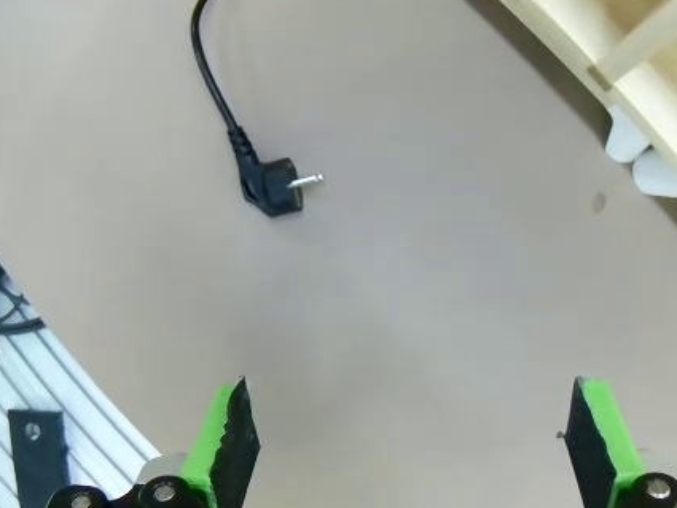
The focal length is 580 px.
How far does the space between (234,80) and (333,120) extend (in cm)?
7.8

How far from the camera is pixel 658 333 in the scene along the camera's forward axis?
1.305 ft

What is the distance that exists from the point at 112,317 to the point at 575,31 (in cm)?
37.2

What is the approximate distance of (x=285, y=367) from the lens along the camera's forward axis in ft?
1.26

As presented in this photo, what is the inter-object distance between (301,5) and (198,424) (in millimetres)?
312

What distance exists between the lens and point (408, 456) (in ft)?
1.26

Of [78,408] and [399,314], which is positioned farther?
[78,408]

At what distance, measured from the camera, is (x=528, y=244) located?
39.9 cm

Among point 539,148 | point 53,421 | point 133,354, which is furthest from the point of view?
point 53,421

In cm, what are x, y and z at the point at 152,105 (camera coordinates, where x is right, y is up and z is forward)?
(-13.7, 10.6, 39.6)

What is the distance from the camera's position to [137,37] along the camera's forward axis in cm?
40.0

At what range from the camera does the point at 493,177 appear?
40.2 centimetres

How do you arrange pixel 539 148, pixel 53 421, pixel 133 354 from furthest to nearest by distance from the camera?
pixel 53 421 → pixel 539 148 → pixel 133 354

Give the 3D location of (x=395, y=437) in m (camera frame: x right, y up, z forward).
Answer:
(0.038, -0.127, 0.384)

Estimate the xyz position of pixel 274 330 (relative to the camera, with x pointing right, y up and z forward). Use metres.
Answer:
(-0.044, -0.052, 0.387)

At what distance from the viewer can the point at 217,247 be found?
0.39 meters

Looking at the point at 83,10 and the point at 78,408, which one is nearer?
the point at 83,10

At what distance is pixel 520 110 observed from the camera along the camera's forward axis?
1.337ft

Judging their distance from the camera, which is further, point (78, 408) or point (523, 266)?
point (78, 408)

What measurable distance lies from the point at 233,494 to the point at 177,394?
0.28 meters

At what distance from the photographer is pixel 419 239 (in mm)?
396

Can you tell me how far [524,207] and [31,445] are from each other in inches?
19.75

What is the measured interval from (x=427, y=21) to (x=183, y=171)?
0.696 ft
